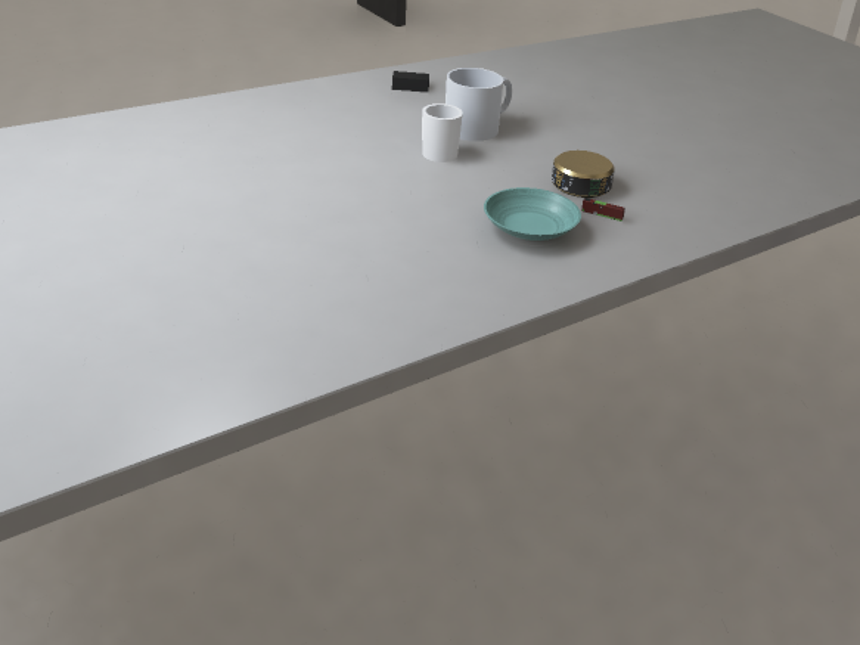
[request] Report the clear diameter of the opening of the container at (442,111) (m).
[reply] 0.048
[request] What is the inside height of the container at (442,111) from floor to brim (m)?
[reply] 0.058
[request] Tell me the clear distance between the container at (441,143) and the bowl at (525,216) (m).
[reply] 0.143
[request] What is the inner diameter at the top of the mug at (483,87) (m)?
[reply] 0.078
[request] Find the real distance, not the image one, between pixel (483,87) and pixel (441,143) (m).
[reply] 0.115
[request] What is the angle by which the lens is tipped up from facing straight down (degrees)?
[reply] 55
